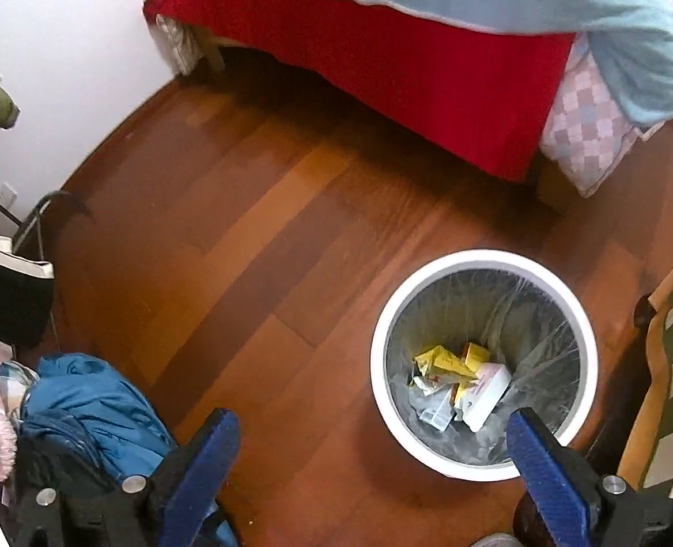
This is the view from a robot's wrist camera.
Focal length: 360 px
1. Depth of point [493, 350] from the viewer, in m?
Approximately 0.511 m.
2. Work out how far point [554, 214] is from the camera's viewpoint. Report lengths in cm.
Approximately 67.0 cm.
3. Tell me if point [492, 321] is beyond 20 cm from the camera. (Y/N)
Y.
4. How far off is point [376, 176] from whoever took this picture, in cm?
Approximately 80.1 cm.
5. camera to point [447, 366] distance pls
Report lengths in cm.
Approximately 47.8 cm.
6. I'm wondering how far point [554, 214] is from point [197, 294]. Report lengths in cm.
Approximately 81.4 cm.
